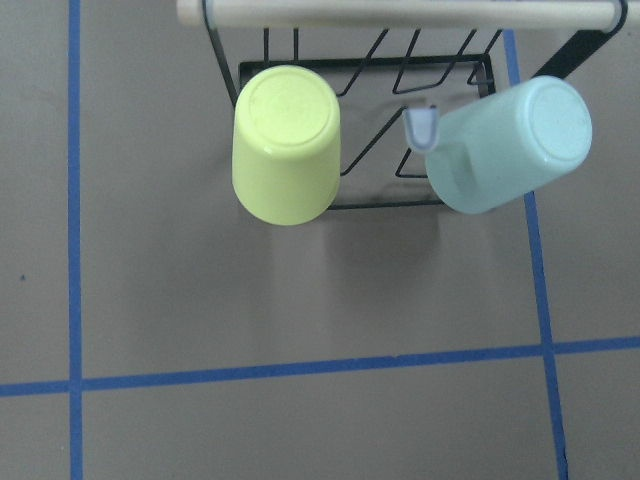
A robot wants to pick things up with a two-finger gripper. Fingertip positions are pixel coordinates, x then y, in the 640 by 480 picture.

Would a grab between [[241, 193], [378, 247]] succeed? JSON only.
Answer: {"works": false, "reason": "slips"}

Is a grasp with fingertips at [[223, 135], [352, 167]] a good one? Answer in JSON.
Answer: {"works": true}

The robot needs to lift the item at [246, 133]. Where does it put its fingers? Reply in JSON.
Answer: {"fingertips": [[221, 169], [360, 135]]}

